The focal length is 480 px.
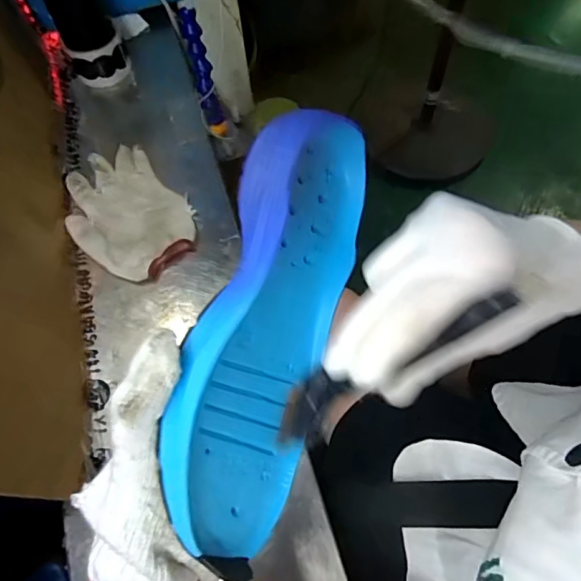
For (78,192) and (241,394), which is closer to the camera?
(241,394)

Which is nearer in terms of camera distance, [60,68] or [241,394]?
[241,394]

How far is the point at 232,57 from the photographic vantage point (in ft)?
3.003

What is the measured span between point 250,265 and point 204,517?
0.131m

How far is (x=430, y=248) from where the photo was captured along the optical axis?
23.3cm

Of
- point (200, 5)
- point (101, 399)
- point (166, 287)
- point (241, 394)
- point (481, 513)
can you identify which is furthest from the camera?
point (200, 5)

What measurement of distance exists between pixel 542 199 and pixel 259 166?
1451 millimetres

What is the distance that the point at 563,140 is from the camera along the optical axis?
1.499 metres

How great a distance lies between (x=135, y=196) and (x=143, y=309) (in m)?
0.155

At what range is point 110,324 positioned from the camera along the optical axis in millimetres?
561

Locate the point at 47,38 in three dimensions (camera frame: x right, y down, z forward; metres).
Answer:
(-0.370, -0.383, 0.735)

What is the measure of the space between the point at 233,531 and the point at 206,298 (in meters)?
0.357

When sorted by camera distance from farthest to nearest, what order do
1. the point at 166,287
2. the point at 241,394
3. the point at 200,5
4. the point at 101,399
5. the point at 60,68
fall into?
the point at 200,5, the point at 60,68, the point at 166,287, the point at 101,399, the point at 241,394

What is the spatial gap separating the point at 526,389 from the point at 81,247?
0.505 m

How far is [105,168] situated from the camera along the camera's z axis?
2.103 feet

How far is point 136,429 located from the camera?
222mm

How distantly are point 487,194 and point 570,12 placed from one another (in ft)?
4.299

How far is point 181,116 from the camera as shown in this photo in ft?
2.330

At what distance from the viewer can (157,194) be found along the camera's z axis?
62.8 centimetres

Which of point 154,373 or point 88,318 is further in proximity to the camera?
point 88,318

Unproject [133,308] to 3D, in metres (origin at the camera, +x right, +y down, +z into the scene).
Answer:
(-0.184, 0.022, 0.567)

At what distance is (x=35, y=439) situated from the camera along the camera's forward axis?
41.2 cm

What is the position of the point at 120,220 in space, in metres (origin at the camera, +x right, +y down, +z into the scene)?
(-0.215, -0.088, 0.609)
